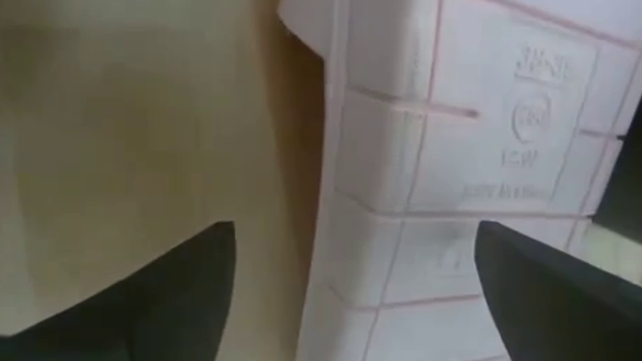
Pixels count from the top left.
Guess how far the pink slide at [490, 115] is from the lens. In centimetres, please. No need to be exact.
11 cm, roughly.
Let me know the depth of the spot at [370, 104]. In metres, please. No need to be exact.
I'd say 0.10 m.
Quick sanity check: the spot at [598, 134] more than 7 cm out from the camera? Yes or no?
Yes
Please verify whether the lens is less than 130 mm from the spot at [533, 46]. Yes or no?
Yes
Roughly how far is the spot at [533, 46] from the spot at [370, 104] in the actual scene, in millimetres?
Roughly 42 mm.
